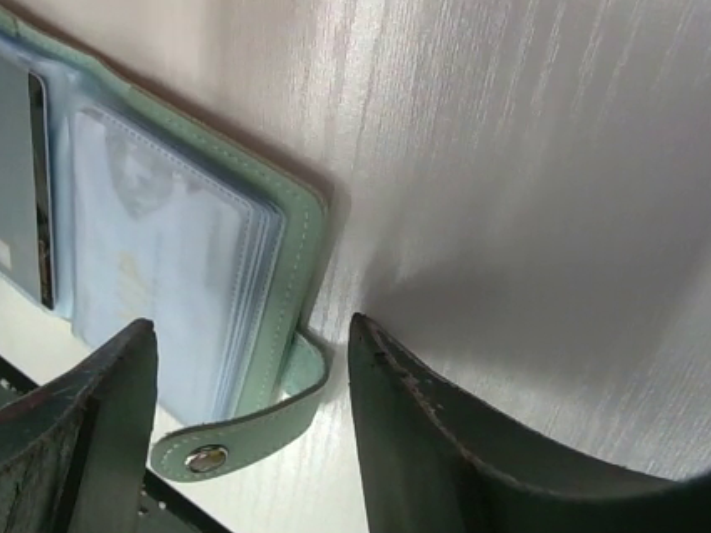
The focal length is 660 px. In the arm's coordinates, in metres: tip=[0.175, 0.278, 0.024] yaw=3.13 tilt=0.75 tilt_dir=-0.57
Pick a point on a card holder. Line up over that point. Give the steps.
Card holder: pixel (255, 428)
Where the gripper would land: (281, 311)
Error right in the picture ≈ 0.006 m (measured in the arm's xy plane; from this camera angle, the point appears left of the landing spot)
Error up in the picture ≈ -0.020 m
Picture right, in the arm's axes = (cos(yaw), sin(yaw)) = (cos(3.13), sin(3.13)) = (-1.000, 0.012)
Picture up, in the arm's axes = (-sin(yaw), cos(yaw)) = (-0.012, -1.000)
Move = error right · picture right + error up · picture up = 0.006 · (-1.000, 0.012) + (-0.020) · (-0.012, -1.000) = (-0.006, 0.020) m
Target = tip + move = (0.175, 0.278) + (-0.006, 0.020) = (0.169, 0.298) m
Length of the move = √((-0.006)² + 0.020²) = 0.021 m
Already lined up (within 0.02 m)? 0.021 ≥ 0.02, so no
